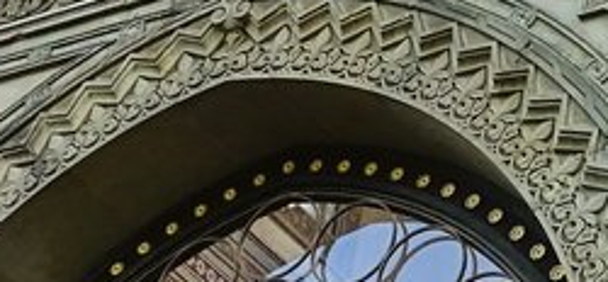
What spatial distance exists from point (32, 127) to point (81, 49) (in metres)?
0.35

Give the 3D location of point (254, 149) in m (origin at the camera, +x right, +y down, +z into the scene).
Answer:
(-0.18, 0.03, 7.93)

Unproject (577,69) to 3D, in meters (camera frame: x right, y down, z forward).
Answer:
(0.83, -0.22, 6.77)

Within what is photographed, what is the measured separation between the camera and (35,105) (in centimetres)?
801

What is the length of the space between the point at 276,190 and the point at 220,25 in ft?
2.06

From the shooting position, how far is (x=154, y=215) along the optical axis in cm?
806

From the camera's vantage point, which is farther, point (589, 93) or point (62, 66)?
point (62, 66)

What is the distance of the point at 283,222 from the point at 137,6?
99 centimetres

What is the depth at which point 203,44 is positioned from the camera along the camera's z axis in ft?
25.5

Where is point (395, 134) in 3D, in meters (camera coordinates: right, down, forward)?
(0.31, -0.02, 7.47)

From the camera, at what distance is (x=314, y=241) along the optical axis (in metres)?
7.57

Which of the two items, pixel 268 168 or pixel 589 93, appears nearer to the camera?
pixel 589 93

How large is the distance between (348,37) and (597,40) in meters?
0.95

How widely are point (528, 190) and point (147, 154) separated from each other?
5.87ft

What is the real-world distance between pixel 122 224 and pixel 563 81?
6.54ft

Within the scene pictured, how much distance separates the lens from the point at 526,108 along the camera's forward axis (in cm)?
678

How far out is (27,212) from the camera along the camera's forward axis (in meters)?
7.85

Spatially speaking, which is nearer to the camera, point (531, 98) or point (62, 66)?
point (531, 98)

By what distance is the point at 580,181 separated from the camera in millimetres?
6490

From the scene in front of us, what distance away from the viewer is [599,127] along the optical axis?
21.5 ft

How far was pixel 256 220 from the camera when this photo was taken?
7.87 m
